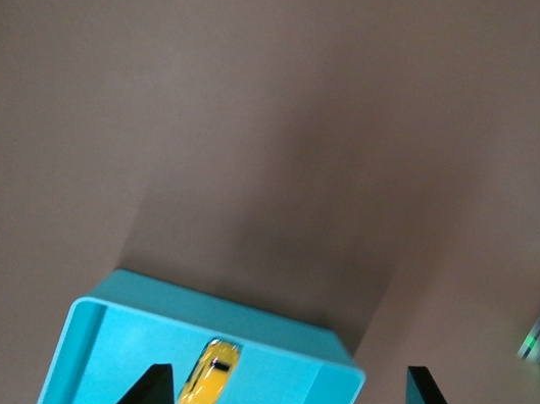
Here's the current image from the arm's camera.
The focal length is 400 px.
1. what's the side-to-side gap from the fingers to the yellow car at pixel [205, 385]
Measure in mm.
I need to move sideways to line up with the yellow car at pixel [205, 385], and the move is 132 mm to the left.
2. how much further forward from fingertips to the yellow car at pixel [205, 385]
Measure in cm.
Counting only the direction the gripper points, the yellow car at pixel [205, 385] is ahead of the jaw tips by 32.7 cm.
